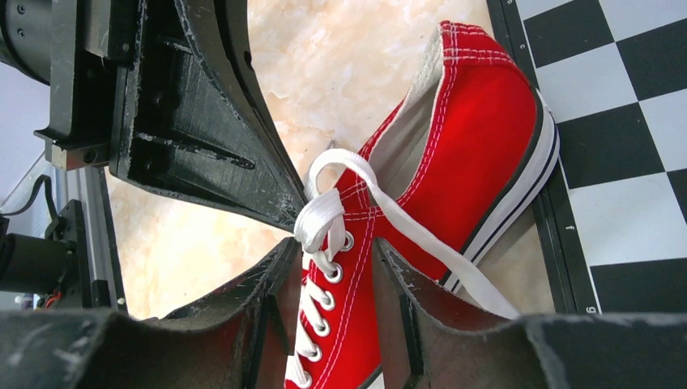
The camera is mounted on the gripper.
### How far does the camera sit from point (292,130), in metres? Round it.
0.30

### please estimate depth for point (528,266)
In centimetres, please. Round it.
18

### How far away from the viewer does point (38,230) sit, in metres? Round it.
0.49

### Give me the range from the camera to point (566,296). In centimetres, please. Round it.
15

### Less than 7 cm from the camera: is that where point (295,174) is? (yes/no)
no

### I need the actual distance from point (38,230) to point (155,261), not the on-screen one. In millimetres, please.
280

